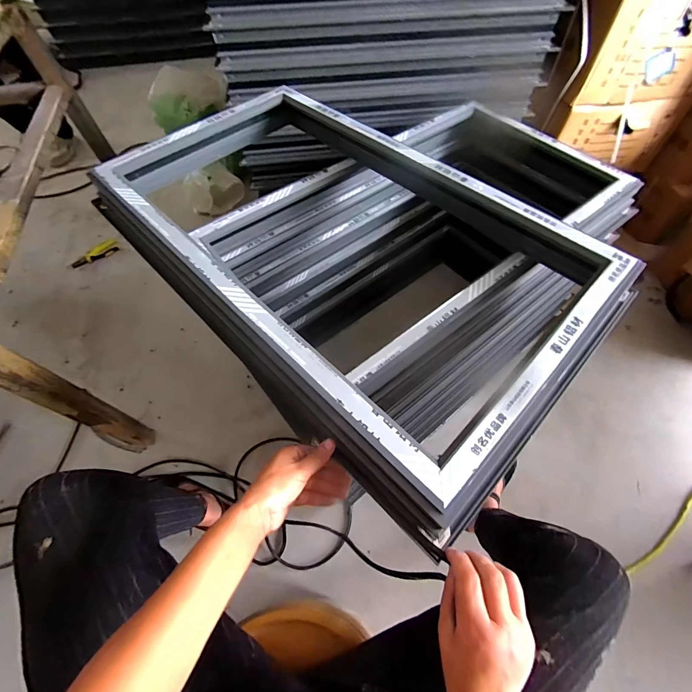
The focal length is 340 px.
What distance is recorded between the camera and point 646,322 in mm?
1137

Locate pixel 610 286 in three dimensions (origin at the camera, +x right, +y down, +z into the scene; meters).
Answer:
(0.375, -0.084, 0.461)

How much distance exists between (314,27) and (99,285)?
47.24 inches

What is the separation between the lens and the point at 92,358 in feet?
3.997

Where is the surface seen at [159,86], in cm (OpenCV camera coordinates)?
(-80.6, -112.7, 153.5)

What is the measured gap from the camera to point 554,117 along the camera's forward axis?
3.336 feet

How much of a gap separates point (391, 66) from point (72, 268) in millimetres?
1388

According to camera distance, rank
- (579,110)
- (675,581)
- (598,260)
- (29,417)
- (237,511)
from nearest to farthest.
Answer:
(237,511)
(598,260)
(675,581)
(579,110)
(29,417)

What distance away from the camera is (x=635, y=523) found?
855 millimetres

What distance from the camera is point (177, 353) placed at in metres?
1.166

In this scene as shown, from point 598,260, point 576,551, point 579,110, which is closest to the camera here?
point 576,551

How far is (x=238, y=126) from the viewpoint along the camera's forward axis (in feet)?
2.690

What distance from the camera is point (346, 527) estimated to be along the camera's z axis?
877 mm

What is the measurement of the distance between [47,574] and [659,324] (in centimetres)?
165.4

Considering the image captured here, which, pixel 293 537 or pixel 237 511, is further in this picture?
pixel 293 537

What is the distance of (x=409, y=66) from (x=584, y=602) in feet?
4.123

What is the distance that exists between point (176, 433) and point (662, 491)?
1384 millimetres

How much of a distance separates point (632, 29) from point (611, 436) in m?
1.082

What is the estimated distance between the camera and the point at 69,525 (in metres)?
0.458

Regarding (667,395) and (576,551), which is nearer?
(576,551)

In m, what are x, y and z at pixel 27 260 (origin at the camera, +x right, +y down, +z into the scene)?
(-1.345, -0.364, 1.534)

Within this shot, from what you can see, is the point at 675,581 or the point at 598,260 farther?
the point at 675,581

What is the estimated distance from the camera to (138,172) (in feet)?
2.371
